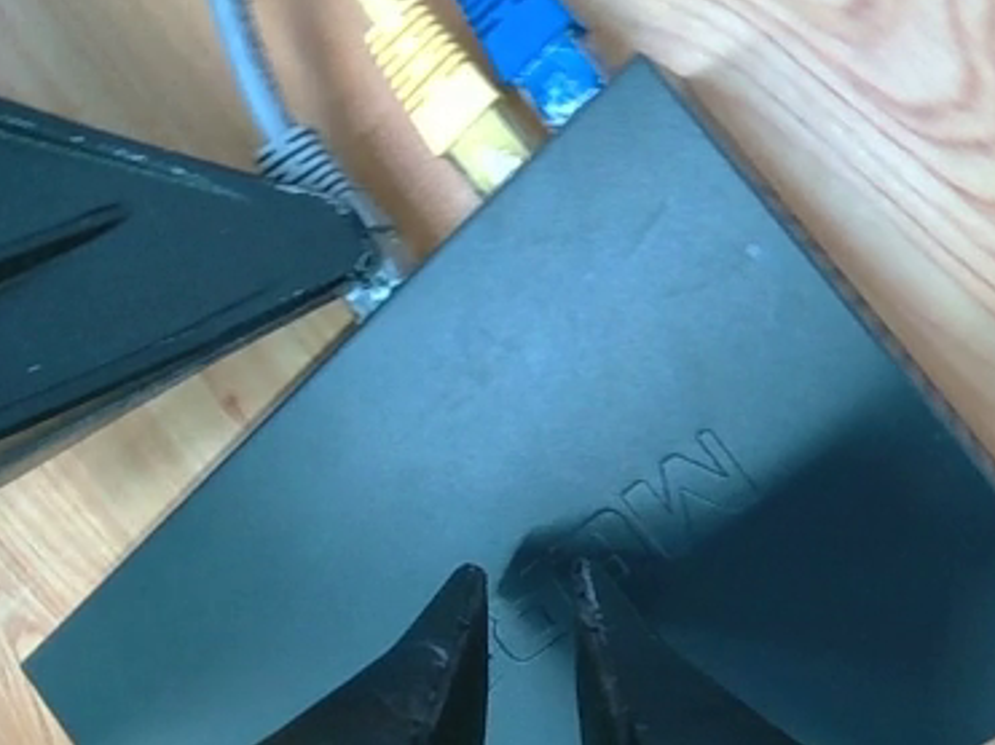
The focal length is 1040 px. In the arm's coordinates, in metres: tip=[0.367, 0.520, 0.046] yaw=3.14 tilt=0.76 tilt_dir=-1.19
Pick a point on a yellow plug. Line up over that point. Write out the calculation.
Yellow plug: at (459, 113)
Going straight down, the gripper lands at: (539, 582)
Error right in the image ≈ -0.016 m
Error up in the image ≈ 0.068 m
Image right, in the arm's axes = (cos(yaw), sin(yaw)) = (cos(3.14), sin(3.14)) = (-1.000, 0.002)
Image up, in the arm's axes = (-sin(yaw), cos(yaw)) = (-0.002, -1.000)
Move = error right × image right + error up × image up = -0.016 × (-1.000, 0.002) + 0.068 × (-0.002, -1.000) = (0.016, -0.068) m
New position = tip + move = (0.367, 0.520) + (0.016, -0.068) = (0.383, 0.452) m
Distance to move = √(0.016² + (-0.068)²) = 0.070 m
Lined up to begin with (within 0.02 m)? 0.070 ≥ 0.02, so no
